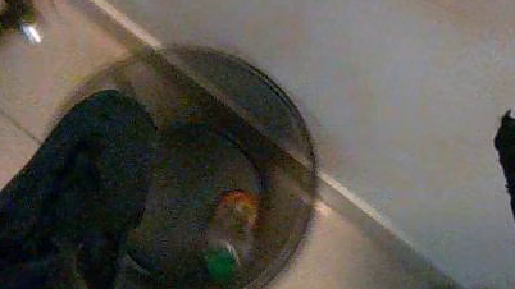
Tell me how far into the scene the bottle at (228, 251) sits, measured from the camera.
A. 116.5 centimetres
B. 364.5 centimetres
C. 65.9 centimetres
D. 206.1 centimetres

C

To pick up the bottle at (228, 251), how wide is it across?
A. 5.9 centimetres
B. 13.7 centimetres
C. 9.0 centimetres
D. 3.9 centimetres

A

